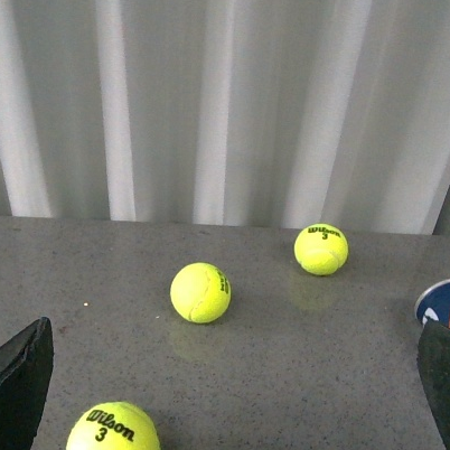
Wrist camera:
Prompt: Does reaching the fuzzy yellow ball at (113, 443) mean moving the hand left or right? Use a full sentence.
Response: Compared with the jaws, the fuzzy yellow ball at (113, 443) is off to the left.

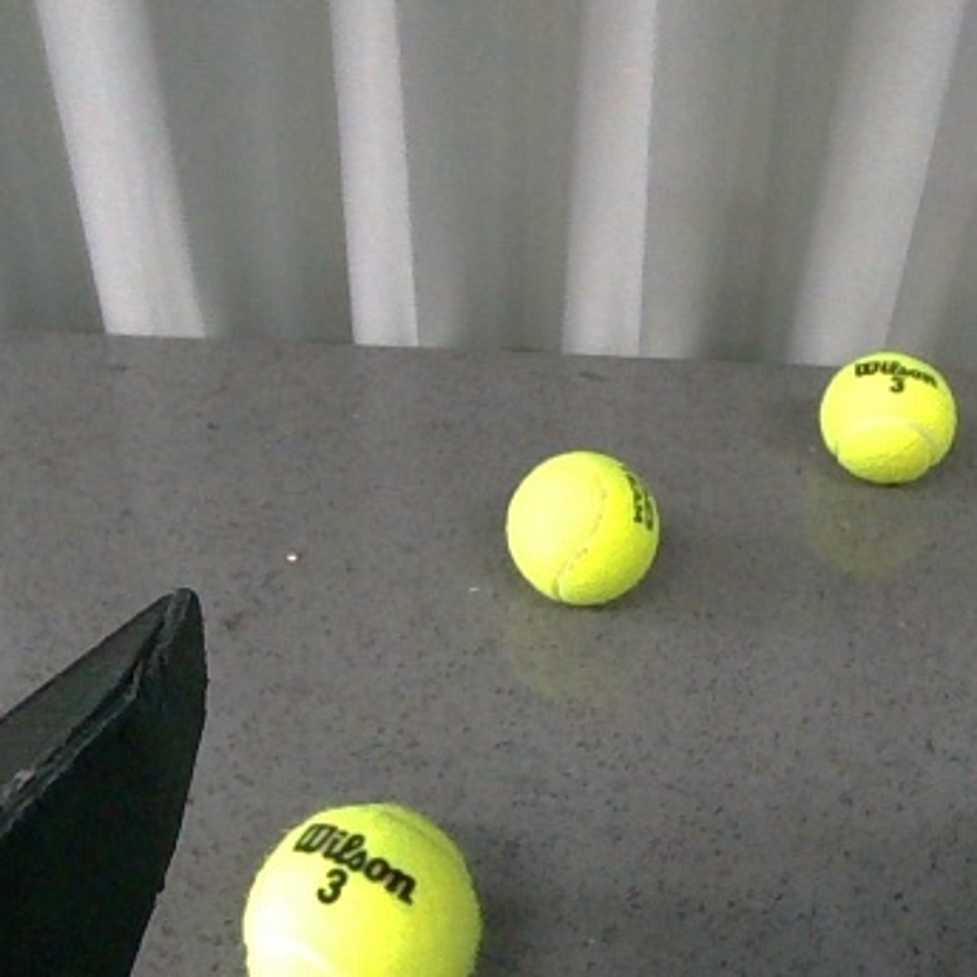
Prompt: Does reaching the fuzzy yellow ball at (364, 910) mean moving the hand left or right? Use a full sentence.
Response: Compared with the jaws, the fuzzy yellow ball at (364, 910) is off to the left.

